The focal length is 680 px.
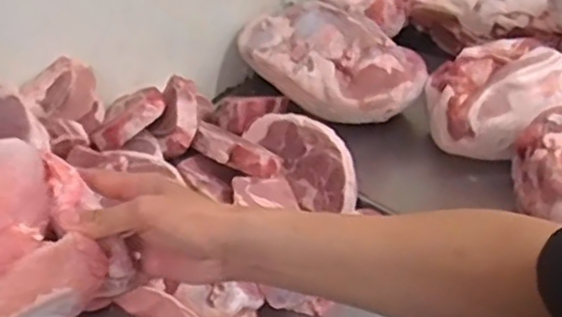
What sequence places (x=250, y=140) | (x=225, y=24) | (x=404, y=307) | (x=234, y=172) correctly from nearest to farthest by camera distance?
(x=404, y=307) → (x=234, y=172) → (x=250, y=140) → (x=225, y=24)

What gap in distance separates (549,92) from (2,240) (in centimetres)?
91.8

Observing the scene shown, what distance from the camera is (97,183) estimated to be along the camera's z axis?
21.55 inches

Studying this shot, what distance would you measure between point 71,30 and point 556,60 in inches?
30.91

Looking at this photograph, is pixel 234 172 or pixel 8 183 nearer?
pixel 8 183

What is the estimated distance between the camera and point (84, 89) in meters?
1.070

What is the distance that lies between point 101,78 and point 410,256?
80.8cm

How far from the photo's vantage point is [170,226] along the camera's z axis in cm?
49.1

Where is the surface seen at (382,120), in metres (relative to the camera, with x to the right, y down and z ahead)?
(0.183, -0.067, 1.236)

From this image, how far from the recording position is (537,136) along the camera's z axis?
3.342 ft

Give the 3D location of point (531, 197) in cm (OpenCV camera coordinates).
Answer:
(36.7, 5.8, 100.1)

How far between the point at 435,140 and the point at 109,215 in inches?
32.52

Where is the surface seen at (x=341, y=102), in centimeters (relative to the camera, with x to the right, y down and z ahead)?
(10.5, -9.6, 120.3)

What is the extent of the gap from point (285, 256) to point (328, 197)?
64.7 centimetres

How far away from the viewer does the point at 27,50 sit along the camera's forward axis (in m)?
1.030

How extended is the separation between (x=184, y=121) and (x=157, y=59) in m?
0.210

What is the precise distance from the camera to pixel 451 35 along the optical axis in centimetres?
144.4

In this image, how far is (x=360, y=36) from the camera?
121.5cm

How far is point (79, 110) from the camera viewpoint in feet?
3.518

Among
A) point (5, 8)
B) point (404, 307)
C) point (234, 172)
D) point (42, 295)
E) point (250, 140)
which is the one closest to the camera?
point (42, 295)

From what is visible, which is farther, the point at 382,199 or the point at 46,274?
the point at 382,199

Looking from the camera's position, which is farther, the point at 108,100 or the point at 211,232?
the point at 108,100

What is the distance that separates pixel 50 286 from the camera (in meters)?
0.444
